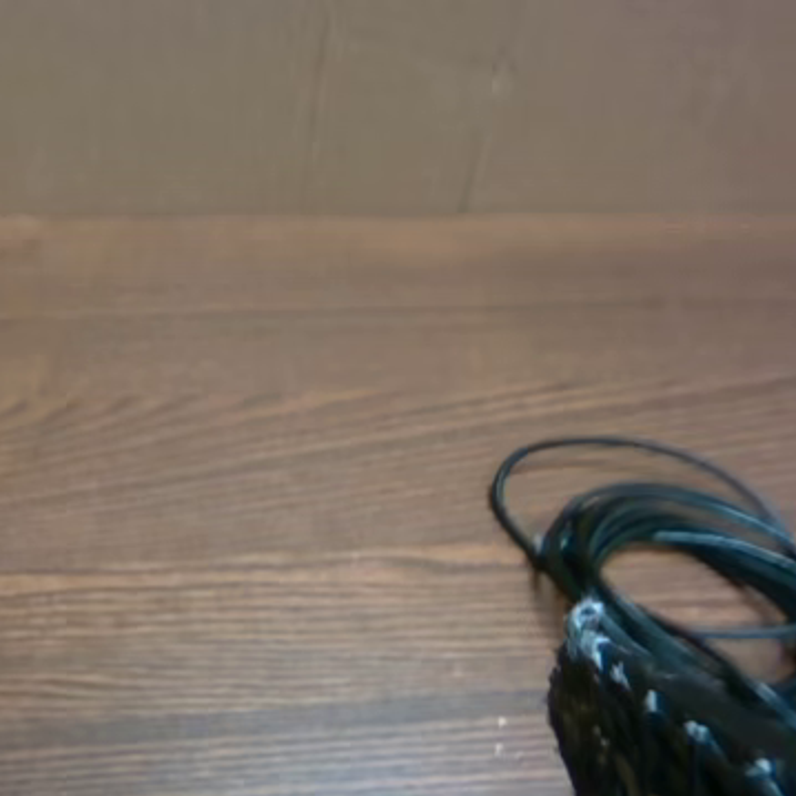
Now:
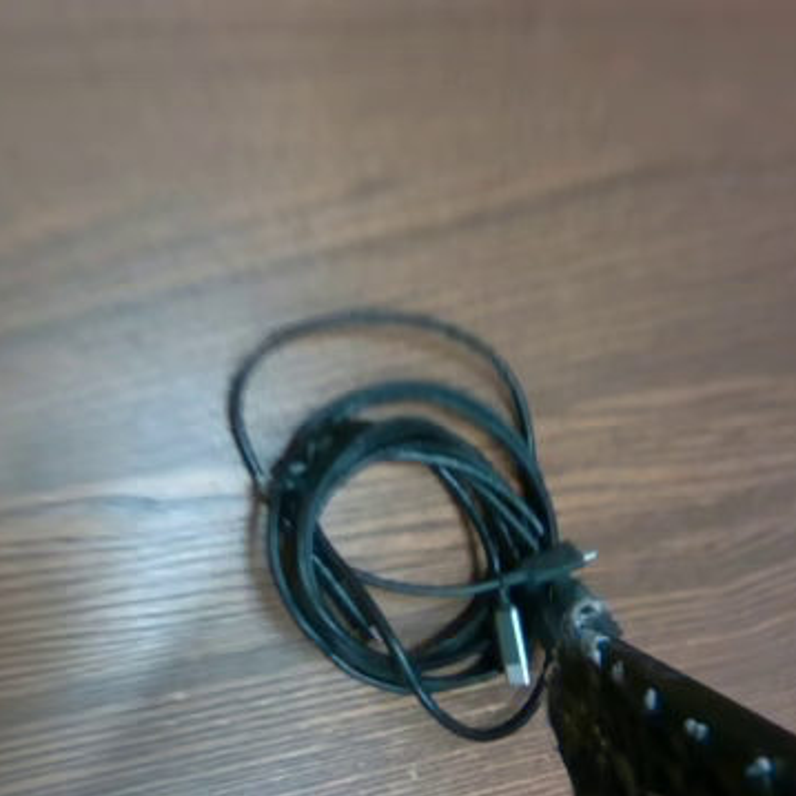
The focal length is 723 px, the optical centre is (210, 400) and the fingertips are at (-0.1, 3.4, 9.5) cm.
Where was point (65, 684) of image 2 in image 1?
[383, 697]
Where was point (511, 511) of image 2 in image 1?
out of view
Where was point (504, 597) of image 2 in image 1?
out of view
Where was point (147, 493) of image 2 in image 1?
[435, 557]
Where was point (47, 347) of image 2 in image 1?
[337, 462]
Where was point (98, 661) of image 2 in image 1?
[412, 681]
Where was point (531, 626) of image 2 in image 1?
out of view
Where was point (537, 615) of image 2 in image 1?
out of view
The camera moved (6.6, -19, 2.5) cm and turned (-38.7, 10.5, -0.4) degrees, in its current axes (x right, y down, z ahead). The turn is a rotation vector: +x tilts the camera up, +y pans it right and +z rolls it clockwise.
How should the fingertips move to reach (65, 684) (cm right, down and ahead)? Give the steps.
In image 1: (383, 697)
Lens distortion: small
Without the rotation = (383, 697) rotated by (38.7, -10.5, 0.4) degrees = (239, 186)
Disparity in y = 186 - 684 = -498 px
Pixels from centre = 186 - 400 = -214 px
Depth = (focal length × move down - pixels from centre × move ahead) / disparity = (723 × (-19) - (-214) × 2.5) / (-498) = (-13737 - (-535)) / (-498) = -13202 / (-498) = 26.5 cm
Right of the camera = (x - centre x) × depth / focal length = (65 - 210) × 26.5 / 723 = -5.3 cm
Down from the camera = (y - centre y) × depth / focal length = (684 - 400) × 26.5 / 723 = 10.4 cm
Offset = (right, down, depth) - fingertips = (-5.3, 10.4, 26.5) - (-0.1, 3.4, 9.5) = (-5.2, 7.0, 17.0) cm
Between the fingers? no
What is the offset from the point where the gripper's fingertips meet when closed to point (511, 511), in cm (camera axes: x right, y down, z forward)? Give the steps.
In image 1: out of view, so can't triangulate
Depth by eye ≈ 30.1 cm
Right of the camera = (x - centre x) × depth / focal length = (511 - 210) × 30.1 / 723 = 12.5 cm
Down from the camera = (y - centre y) × depth / focal length = (511 - 400) × 30.1 / 723 = 4.6 cm
Offset = (right, down, depth) - fingertips = (12.5, 4.6, 30.1) - (-0.1, 3.4, 9.5) = (12.6, 1.2, 20.6) cm
Between the fingers? no
